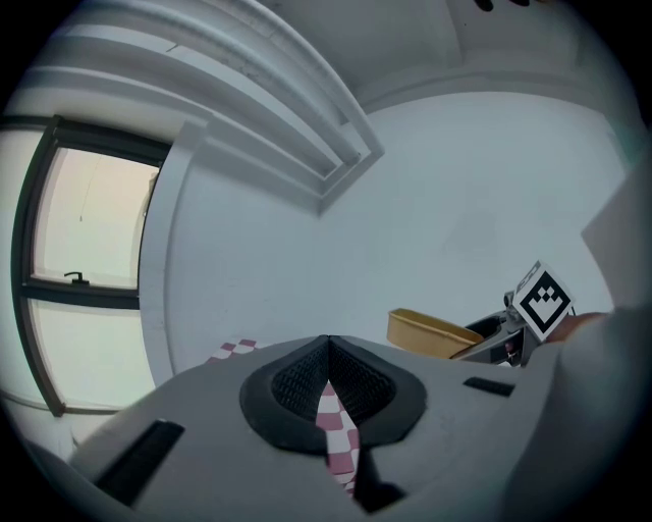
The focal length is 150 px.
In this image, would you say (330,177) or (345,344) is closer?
(345,344)

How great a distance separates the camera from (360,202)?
3.249ft

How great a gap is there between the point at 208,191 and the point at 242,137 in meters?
0.394

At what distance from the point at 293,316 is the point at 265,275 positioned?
1.241 feet

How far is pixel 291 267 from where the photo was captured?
3.357ft

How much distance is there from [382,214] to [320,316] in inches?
32.34

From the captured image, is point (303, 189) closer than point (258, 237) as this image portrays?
No

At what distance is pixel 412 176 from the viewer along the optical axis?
2.565ft

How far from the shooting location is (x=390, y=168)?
0.870 meters

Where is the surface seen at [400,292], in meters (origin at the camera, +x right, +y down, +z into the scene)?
(0.398, 0.173, 0.778)

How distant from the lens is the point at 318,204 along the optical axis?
1197mm

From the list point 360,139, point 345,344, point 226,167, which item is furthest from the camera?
point 360,139

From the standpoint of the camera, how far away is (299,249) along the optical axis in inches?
41.91

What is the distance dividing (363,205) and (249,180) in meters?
0.714

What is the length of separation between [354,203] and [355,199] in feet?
0.100

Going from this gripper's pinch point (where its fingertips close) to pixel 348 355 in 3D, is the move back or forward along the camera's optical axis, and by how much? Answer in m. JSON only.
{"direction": "back", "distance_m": 0.026}

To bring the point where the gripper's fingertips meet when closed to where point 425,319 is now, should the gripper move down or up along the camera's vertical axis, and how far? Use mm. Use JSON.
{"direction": "down", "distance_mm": 68}

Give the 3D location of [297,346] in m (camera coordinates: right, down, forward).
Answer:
(-0.019, 0.056, 0.092)

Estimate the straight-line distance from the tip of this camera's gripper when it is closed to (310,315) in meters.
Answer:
1.122

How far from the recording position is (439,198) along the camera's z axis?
682 millimetres

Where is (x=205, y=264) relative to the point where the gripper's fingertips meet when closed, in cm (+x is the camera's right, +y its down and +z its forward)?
(-57.8, -3.3, 50.0)

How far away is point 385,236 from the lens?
86.4 centimetres

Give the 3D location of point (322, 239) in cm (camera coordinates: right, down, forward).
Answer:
(-3.7, -16.2, 116.2)

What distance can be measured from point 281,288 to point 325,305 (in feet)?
1.106

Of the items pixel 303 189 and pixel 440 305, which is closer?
pixel 440 305

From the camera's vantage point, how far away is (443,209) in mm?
668

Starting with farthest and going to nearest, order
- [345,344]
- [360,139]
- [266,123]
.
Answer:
[360,139] → [266,123] → [345,344]
